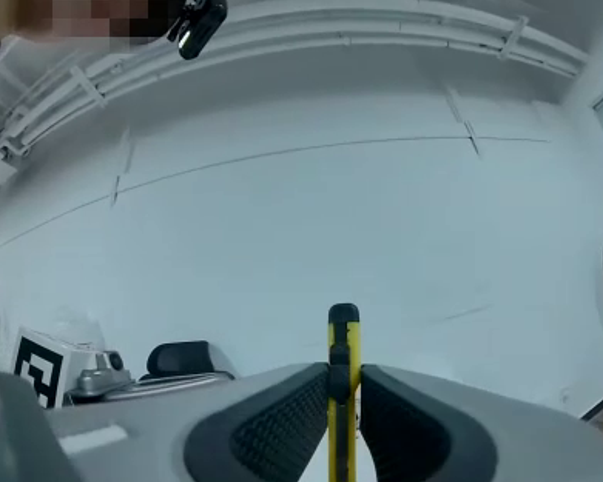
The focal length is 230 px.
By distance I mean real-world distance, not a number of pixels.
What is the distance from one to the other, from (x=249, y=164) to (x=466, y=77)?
1937 mm

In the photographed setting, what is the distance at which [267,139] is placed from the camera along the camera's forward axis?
1453 mm

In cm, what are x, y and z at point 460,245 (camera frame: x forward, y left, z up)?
(105.8, -83.8, -1.9)

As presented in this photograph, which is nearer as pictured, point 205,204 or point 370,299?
point 370,299

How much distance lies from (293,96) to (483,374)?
2.106 metres

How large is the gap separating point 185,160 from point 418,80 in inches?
71.75

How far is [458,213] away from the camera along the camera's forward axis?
111.4 centimetres

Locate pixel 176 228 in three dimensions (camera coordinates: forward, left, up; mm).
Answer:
(1352, 742, 75)

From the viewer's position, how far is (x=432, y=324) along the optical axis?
96.8 centimetres

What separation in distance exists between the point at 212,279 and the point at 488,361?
4.891ft

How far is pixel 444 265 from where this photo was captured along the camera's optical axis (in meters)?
1.043

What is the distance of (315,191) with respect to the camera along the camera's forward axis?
1284 mm

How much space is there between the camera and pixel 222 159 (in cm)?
145.5

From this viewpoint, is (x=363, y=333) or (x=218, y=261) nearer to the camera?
(x=363, y=333)

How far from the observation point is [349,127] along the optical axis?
1403 mm

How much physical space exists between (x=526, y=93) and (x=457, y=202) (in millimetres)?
1668

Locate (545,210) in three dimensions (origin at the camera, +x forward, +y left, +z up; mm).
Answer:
(1013, -1558, 225)

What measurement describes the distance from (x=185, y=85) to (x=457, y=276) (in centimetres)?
253.8

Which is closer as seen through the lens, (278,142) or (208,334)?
(208,334)

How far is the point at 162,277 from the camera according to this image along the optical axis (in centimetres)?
127.4

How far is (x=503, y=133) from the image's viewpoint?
4.059 feet
